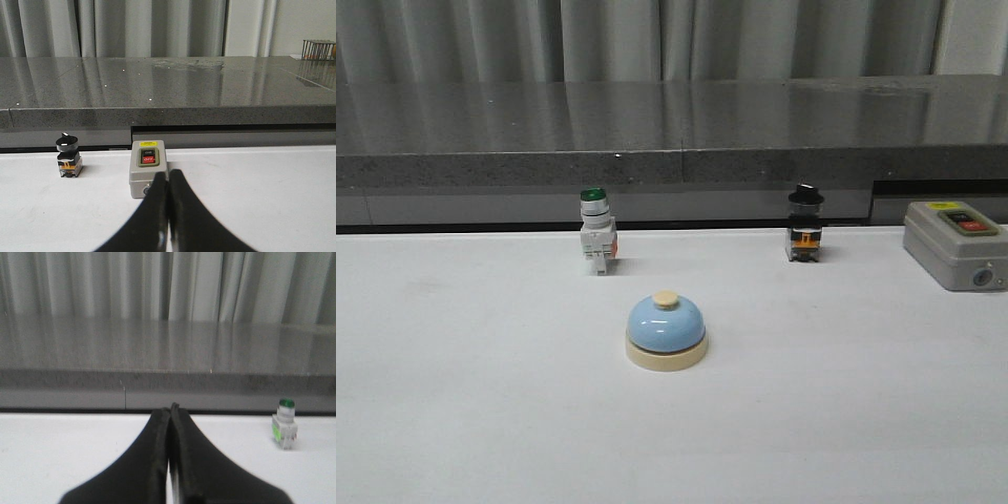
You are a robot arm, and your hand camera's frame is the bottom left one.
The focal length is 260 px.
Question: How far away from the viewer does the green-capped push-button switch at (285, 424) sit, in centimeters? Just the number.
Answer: 43.6

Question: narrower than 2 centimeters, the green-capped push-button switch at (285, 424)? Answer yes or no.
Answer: No

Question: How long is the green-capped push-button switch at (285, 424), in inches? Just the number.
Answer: 3.5

